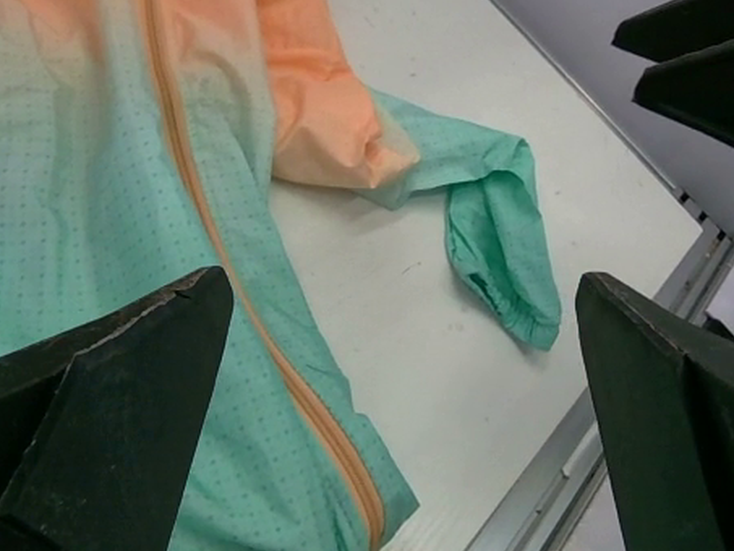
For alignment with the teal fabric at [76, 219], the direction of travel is left.
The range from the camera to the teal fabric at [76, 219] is 34.2 cm.
